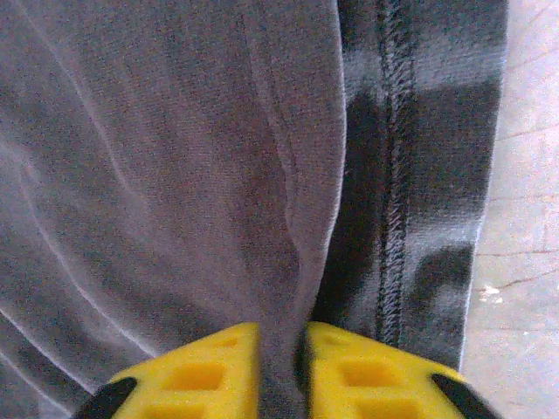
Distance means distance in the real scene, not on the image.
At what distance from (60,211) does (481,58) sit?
0.474 ft

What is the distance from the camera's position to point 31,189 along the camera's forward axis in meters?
0.137

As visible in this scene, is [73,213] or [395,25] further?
[73,213]

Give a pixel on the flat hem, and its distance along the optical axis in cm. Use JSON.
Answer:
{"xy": [397, 175], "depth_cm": 7.7}

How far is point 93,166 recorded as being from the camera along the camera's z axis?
0.120 metres

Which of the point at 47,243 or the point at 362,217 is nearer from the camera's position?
the point at 362,217

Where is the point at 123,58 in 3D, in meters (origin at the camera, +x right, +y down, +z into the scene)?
(-0.041, -0.041, 0.093)

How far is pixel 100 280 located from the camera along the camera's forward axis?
13.3cm

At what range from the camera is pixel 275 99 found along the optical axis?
81mm

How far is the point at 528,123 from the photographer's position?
0.069 metres

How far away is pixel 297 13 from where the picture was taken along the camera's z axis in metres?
0.074

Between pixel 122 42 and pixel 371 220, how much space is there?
80 mm

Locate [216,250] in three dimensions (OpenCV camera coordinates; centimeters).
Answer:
(-1.8, 1.2, 10.5)

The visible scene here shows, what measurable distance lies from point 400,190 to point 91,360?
15.7 centimetres

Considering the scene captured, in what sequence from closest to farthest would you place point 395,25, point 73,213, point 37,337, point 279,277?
point 395,25 < point 279,277 < point 73,213 < point 37,337

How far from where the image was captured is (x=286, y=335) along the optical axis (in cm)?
9.7

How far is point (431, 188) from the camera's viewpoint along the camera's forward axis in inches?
2.98
